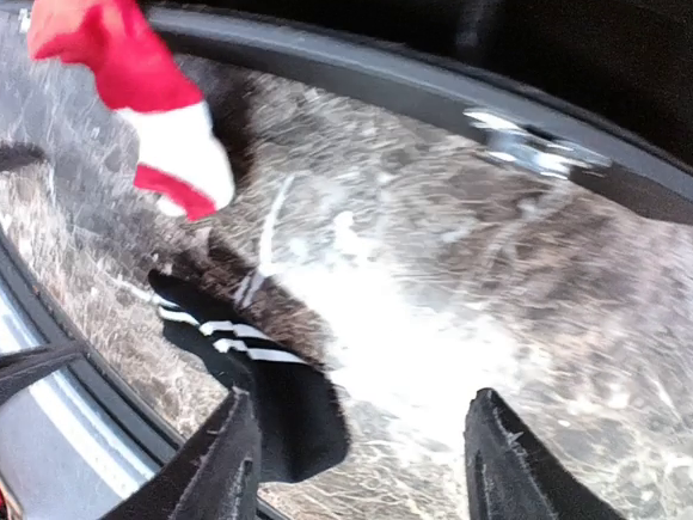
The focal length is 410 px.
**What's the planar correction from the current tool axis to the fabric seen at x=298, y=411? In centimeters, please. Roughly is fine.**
Move 3 cm to the left and 6 cm down.

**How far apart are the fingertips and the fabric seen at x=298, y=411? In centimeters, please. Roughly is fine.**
Estimated at 9 cm.

